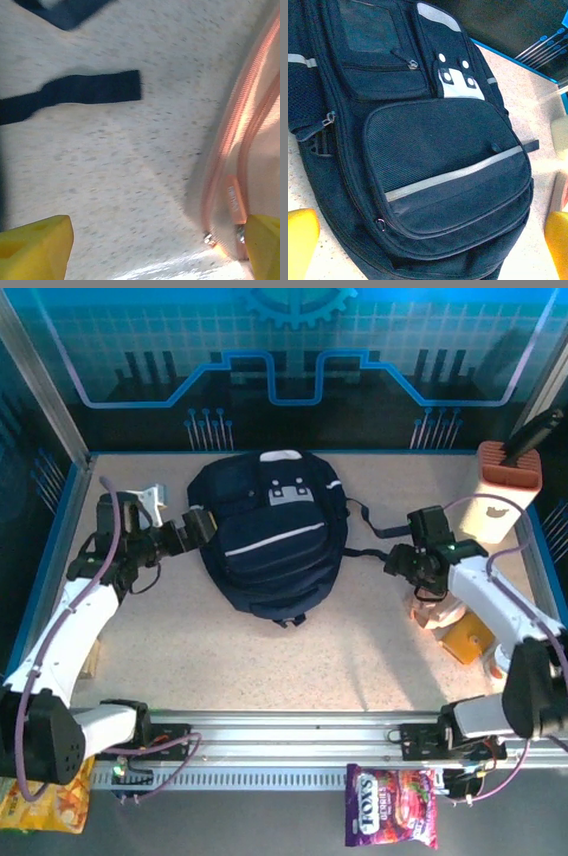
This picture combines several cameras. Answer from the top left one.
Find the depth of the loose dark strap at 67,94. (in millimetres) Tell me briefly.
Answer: Around 198mm.
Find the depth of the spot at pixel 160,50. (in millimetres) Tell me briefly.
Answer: Around 183mm.
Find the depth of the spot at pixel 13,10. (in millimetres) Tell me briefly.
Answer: Around 213mm.
